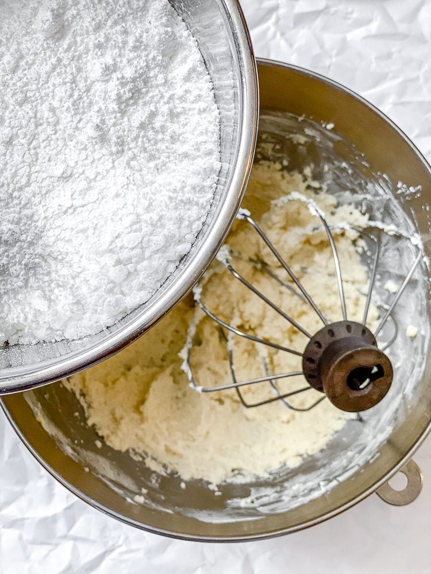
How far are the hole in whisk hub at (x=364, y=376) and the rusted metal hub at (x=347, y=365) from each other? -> Approximately 2 centimeters.
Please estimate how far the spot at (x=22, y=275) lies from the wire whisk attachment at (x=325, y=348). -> Approximately 14 centimeters.
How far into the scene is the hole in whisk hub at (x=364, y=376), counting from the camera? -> Approximately 34 centimeters.
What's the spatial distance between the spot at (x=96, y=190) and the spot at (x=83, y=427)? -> Approximately 14 centimeters.
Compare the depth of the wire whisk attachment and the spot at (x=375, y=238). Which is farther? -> The spot at (x=375, y=238).
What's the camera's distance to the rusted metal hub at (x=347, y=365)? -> Approximately 33 centimeters.
